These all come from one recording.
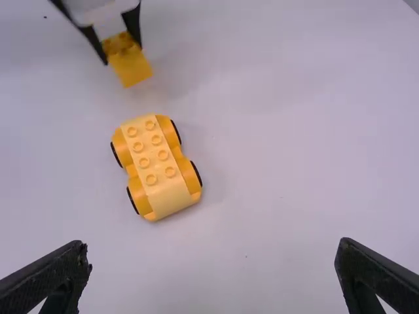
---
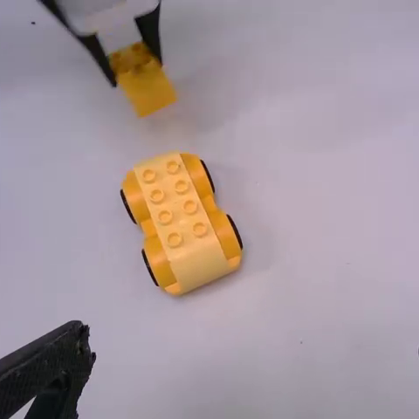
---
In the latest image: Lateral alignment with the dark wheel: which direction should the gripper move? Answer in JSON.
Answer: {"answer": "left"}
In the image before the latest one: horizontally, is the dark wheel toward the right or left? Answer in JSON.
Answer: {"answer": "left"}
